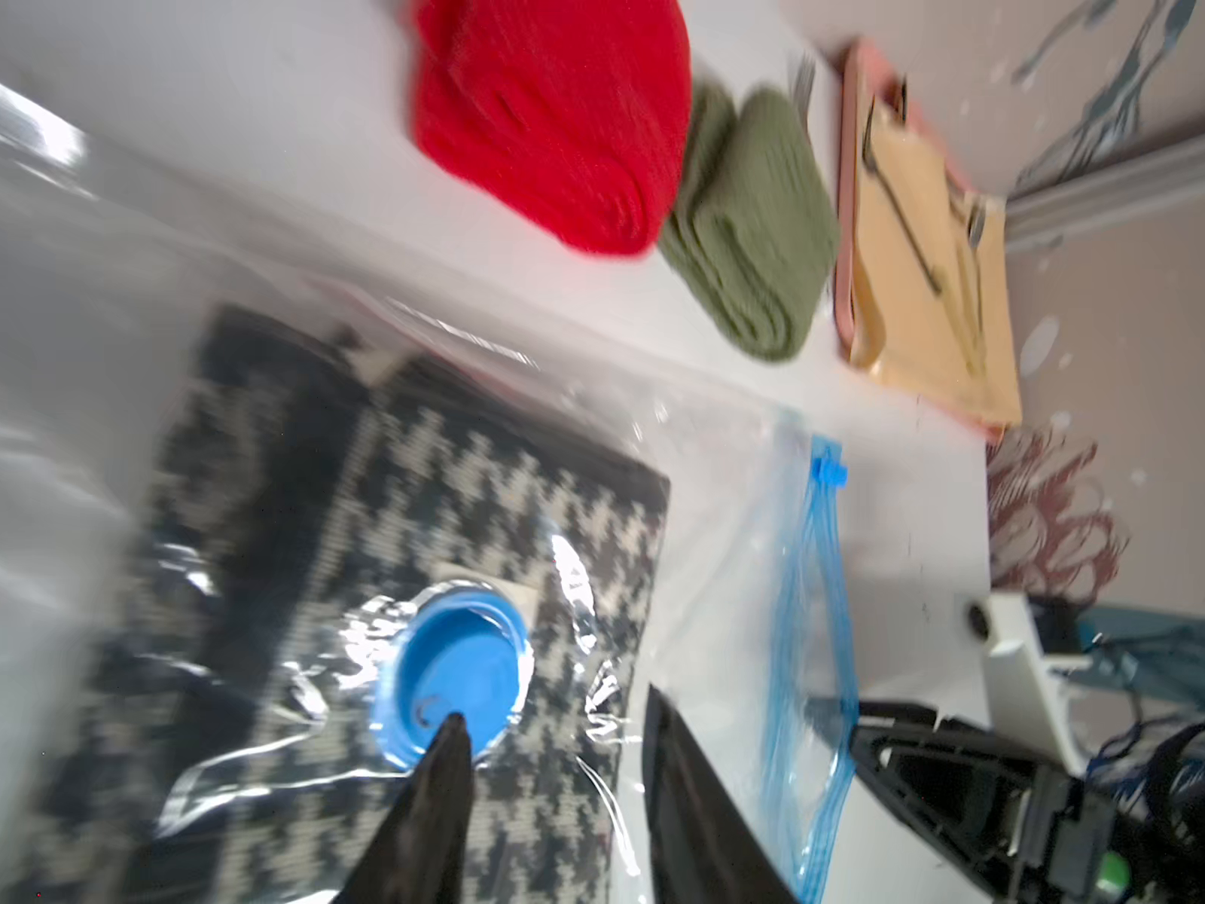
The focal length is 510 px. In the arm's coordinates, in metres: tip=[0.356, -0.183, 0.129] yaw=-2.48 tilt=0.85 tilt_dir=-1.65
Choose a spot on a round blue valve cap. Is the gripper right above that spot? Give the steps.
Round blue valve cap: pixel (457, 673)
Spot straight below the gripper: (414, 647)
Error right in the image ≈ 0.013 m
Error up in the image ≈ -0.009 m
Image right, in the arm's axes = (cos(yaw), sin(yaw)) = (cos(-2.48), sin(-2.48)) = (-0.789, -0.614)
Image up, in the arm's axes = (-sin(yaw), cos(yaw)) = (0.614, -0.789)
Move = error right * image right + error up * image up = 0.013 * (-0.789, -0.614) + (-0.009) * (0.614, -0.789) = (-0.016, -0.001) m
New position = tip + move = (0.356, -0.183) + (-0.016, -0.001) = (0.340, -0.184) m
Distance to move = sqrt((-0.016)^2 + (-0.001)^2) = 0.016 m
Lined up (within 0.02 m)? 0.016 < 0.02, so yes
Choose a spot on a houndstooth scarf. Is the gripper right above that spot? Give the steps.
Houndstooth scarf: pixel (465, 484)
Spot straight below the gripper: (414, 647)
Error right in the image ≈ 0.014 m
Error up in the image ≈ 0.046 m
Image right, in the arm's axes = (cos(yaw), sin(yaw)) = (cos(-2.48), sin(-2.48)) = (-0.789, -0.614)
Image up, in the arm's axes = (-sin(yaw), cos(yaw)) = (0.614, -0.789)
Move = error right * image right + error up * image up = 0.014 * (-0.789, -0.614) + 0.046 * (0.614, -0.789) = (0.017, -0.045) m
New position = tip + move = (0.356, -0.183) + (0.017, -0.045) = (0.373, -0.228) m
Distance to move = sqrt(0.017^2 + (-0.045)^2) = 0.048 m
Lined up (within 0.02 m)? 0.048 >= 0.02, so no
